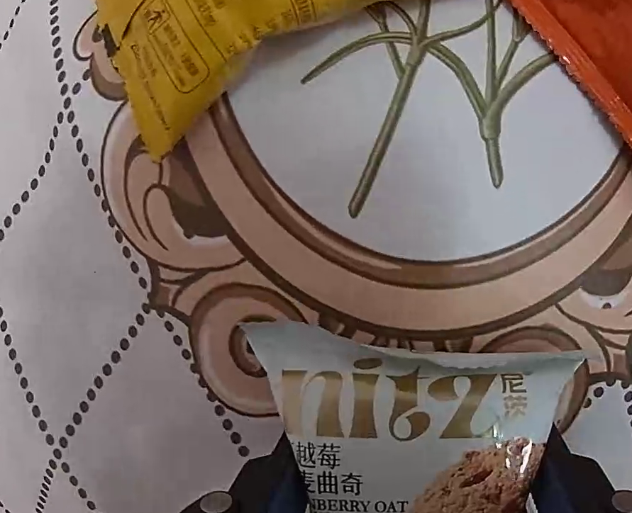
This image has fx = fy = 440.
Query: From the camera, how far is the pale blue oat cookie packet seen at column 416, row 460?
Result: I'd estimate 3.2 inches.
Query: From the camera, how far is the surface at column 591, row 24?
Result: I'd estimate 3.6 inches.
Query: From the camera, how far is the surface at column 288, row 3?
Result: I'd estimate 3.8 inches.
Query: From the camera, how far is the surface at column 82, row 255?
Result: I'd estimate 4.7 inches.
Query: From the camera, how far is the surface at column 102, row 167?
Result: I'd estimate 4.7 inches.
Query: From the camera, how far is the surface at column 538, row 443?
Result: I'd estimate 3.0 inches.
